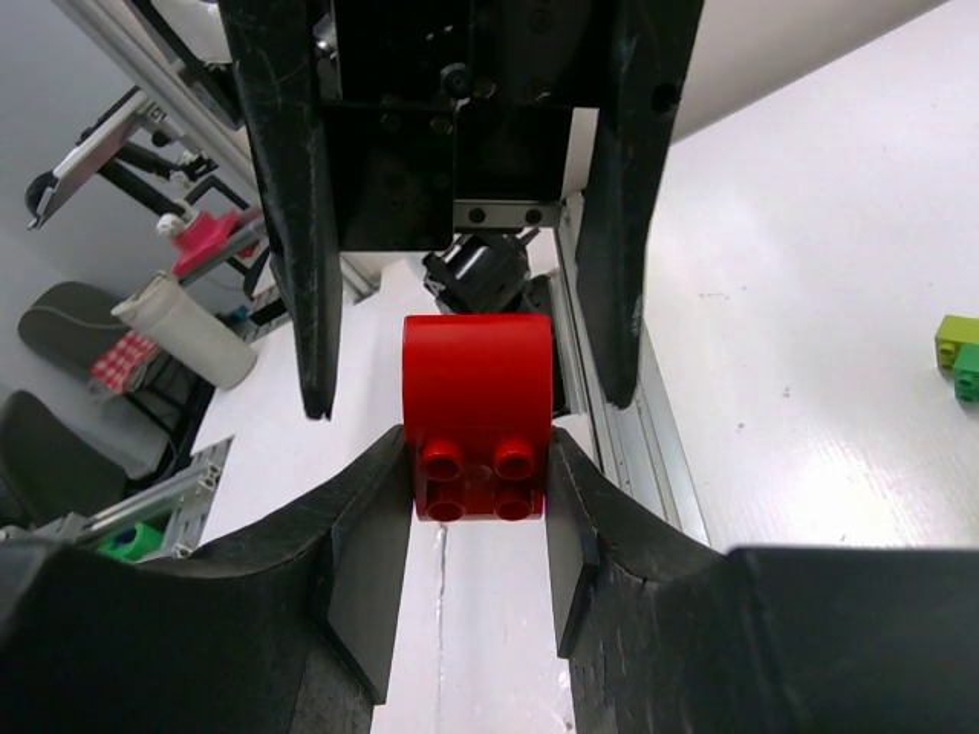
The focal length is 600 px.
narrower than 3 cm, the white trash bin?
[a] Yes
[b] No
[b]
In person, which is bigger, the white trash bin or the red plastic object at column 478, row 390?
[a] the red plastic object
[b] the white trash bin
[b]
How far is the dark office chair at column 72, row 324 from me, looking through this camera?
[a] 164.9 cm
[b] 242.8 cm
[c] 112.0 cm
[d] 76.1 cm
[b]
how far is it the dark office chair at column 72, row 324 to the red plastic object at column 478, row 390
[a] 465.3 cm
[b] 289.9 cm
[b]
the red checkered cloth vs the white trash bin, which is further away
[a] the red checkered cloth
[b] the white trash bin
[a]
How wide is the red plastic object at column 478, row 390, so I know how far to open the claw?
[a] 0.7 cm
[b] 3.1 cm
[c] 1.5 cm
[b]
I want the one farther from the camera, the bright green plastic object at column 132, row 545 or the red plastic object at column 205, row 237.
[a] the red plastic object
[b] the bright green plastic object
[a]
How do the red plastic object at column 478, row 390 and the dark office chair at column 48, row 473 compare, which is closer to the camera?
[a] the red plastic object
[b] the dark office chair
[a]
